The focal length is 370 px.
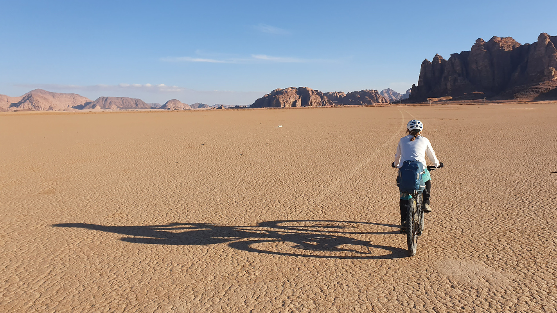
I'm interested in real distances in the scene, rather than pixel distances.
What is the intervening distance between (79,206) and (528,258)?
6521mm

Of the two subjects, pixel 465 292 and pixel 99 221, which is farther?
pixel 99 221

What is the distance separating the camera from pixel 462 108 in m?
57.3

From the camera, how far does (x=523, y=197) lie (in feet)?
20.7

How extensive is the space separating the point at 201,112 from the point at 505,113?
180 feet

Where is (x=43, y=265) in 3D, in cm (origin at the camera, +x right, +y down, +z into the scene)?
(-256, 119, 405)

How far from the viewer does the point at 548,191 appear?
21.9ft

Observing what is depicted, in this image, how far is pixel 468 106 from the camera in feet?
232

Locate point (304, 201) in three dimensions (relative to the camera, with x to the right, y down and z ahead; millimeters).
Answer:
(458, 788, 6439)

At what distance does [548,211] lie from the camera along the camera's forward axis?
18.1ft

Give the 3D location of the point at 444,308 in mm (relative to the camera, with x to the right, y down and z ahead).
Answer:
(1399, 1276, 3112)

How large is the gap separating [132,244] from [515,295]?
413cm

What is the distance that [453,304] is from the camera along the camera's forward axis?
316 centimetres

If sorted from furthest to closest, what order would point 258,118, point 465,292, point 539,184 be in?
point 258,118 → point 539,184 → point 465,292

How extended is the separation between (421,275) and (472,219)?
217cm

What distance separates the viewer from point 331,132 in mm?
19449

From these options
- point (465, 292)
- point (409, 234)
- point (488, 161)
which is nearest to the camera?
point (465, 292)

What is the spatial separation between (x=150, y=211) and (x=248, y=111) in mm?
70131

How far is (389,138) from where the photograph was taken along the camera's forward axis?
52.1 ft

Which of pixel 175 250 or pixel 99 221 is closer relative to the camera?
pixel 175 250

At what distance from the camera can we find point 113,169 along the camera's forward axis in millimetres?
9813

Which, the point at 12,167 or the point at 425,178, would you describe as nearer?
the point at 425,178

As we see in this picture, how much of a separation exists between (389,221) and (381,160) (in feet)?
17.4
